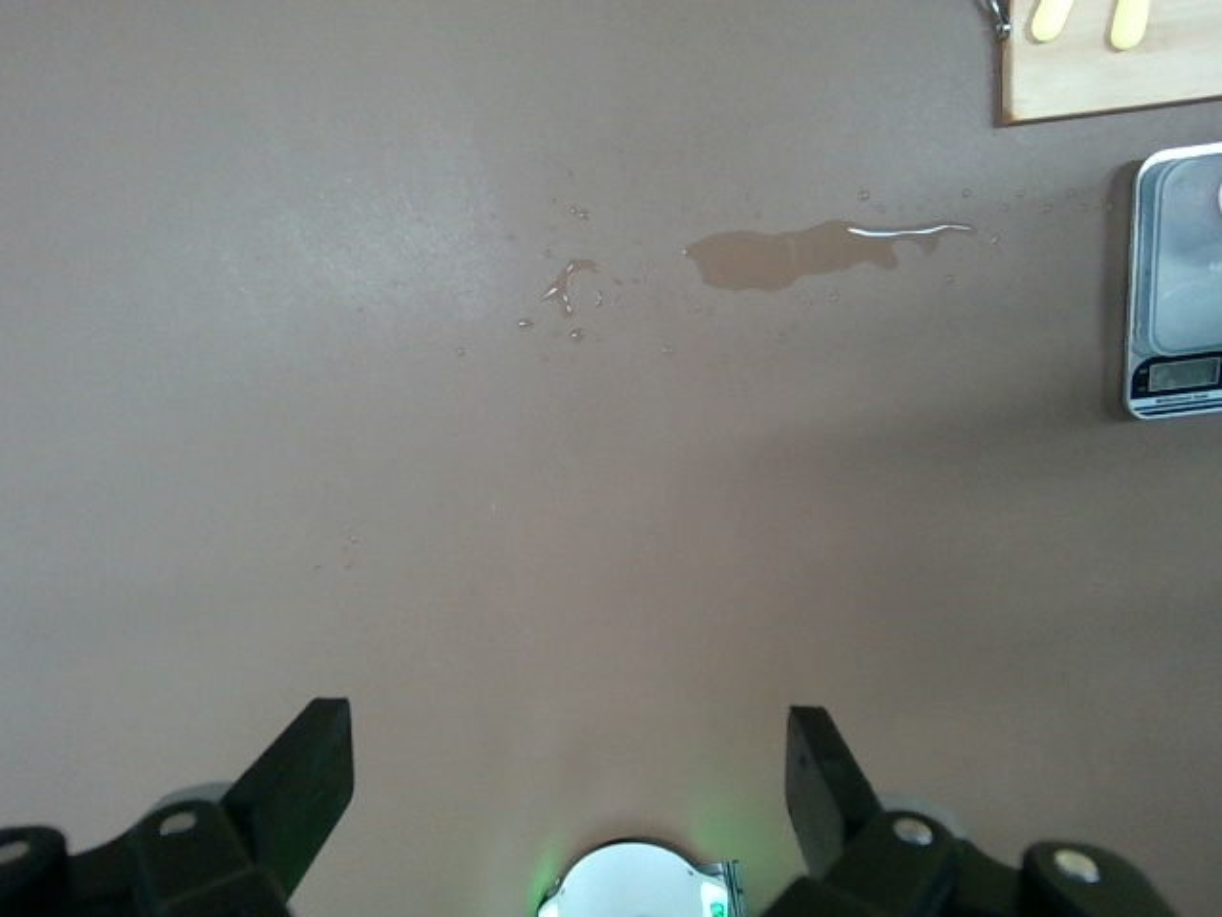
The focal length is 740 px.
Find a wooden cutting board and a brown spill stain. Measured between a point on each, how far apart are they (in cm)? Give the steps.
Wooden cutting board: pixel (1075, 75), depth ≈ 53.6 cm
Brown spill stain: pixel (745, 258), depth ≈ 58.4 cm
Offset in the image plane ≈ 26.4 cm
Depth offset = 58.4 - 53.6 = 4.8 cm
Total distance = sqrt(offset in the image plane^2 + depth offset^2) = sqrt(26.4^2 + 4.8^2) = 26.8 cm
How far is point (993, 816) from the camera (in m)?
0.71
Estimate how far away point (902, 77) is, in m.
0.55
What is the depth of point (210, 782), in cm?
70.6
